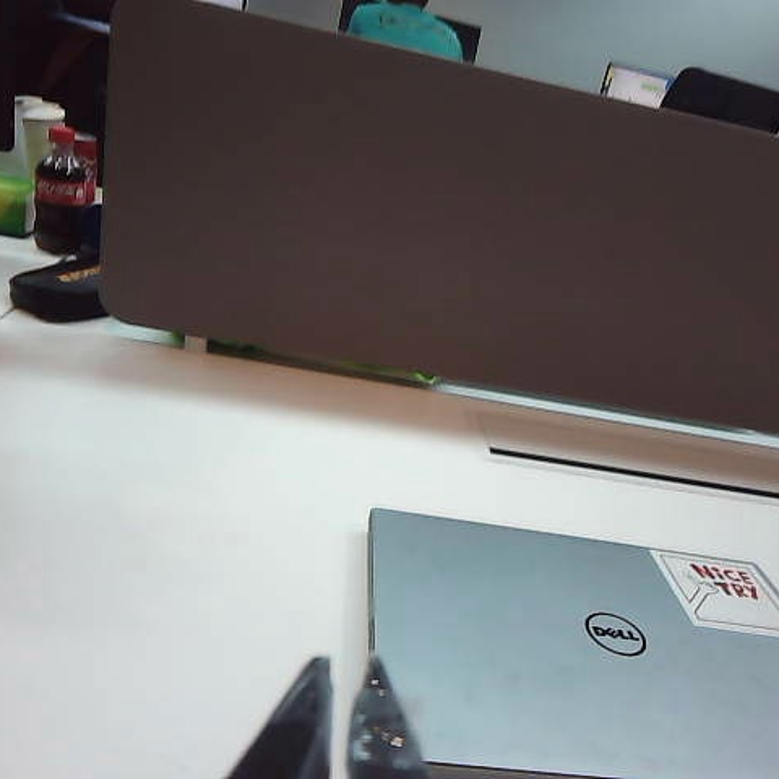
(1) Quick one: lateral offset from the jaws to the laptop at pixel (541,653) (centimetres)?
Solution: 8 cm to the right
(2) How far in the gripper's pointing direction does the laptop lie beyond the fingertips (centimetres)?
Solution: roughly 26 cm
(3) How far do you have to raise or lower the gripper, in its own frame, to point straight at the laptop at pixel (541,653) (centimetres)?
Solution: 28 cm down
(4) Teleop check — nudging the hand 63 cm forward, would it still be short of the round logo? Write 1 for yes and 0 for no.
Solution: 0
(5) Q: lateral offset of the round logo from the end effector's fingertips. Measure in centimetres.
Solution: 13 cm to the right
